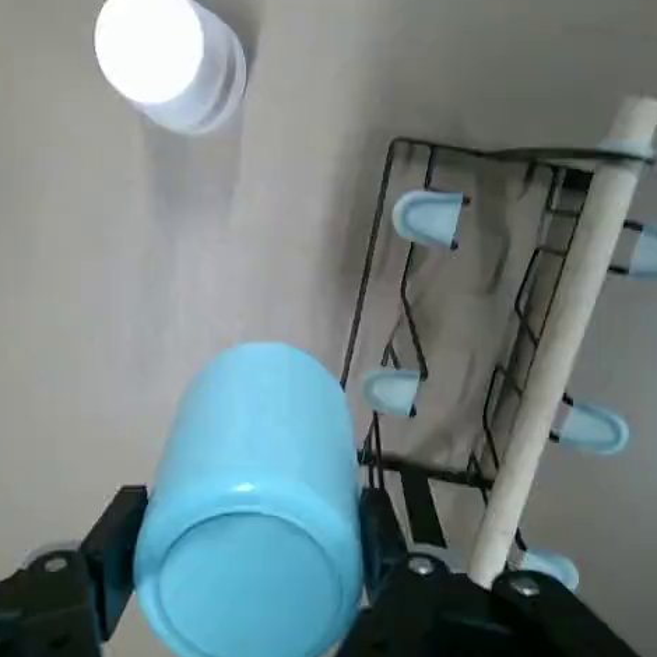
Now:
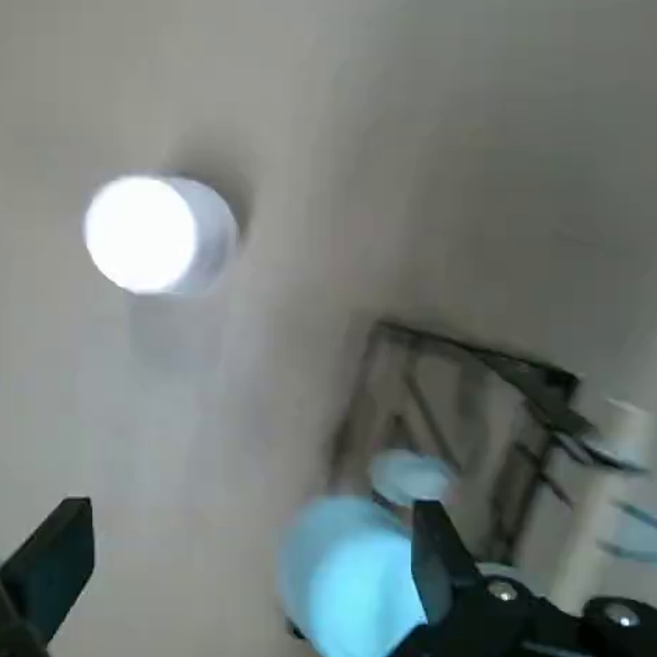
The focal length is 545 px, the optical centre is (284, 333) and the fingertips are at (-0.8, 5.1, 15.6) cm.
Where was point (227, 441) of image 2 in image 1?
[249, 272]
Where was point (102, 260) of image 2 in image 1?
[113, 71]
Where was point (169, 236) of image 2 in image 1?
[177, 38]
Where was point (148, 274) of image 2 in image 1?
[159, 85]
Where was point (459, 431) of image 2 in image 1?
[479, 246]
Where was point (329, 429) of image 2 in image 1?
[347, 252]
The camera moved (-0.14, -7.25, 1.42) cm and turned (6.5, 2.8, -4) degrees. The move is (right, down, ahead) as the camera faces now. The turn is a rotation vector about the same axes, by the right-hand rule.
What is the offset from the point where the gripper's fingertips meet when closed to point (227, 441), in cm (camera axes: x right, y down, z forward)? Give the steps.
In image 1: (249, 272)
Lens distortion: small
Corrected for the turn = (249, 272) rotated by (-6.5, -2.8, 4) degrees = (225, 331)
Shift in y = 331 - 441 = -110 px
Pixels from centre = 331 - 333 = -2 px
Depth = (focal length * move down - pixels from centre * move ahead) / shift = (545 * (-7.25) - (-2) * 1.42) / (-110) = (-3951.25 - (-2.84)) / (-110) = -3948.41 / (-110) = 35.9 cm
Right of the camera = (x - centre x) * depth / focal length = (227 - 284) * 35.9 / 545 = -3.8 cm
Down from the camera = (y - centre y) * depth / focal length = (441 - 333) * 35.9 / 545 = 7.1 cm
From the fingertips = (right, down, depth) - fingertips = (-3.8, 7.1, 35.9) - (-0.8, 5.1, 15.6) = (-3.0, 2.0, 20.3) cm
Between the fingers? no
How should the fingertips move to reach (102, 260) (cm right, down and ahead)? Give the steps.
In image 1: (113, 71)
Lens distortion: small
Corrected for the turn = (113, 71) rotated by (-6.5, -2.8, 4) degrees = (108, 128)
Shift in y = 128 - 260 = -132 px
Pixels from centre = 128 - 333 = -205 px
Depth = (focal length * move down - pixels from centre * move ahead) / shift = (545 * (-7.25) - (-205) * 1.42) / (-132) = (-3951.25 - (-291.1)) / (-132) = -3660.15 / (-132) = 27.7 cm
Right of the camera = (x - centre x) * depth / focal length = (102 - 284) * 27.7 / 545 = -9.3 cm
Down from the camera = (y - centre y) * depth / focal length = (260 - 333) * 27.7 / 545 = -3.7 cm
From the fingertips = (right, down, depth) - fingertips = (-9.3, -3.7, 27.7) - (-0.8, 5.1, 15.6) = (-8.5, -8.8, 12.1) cm
Between the fingers? no
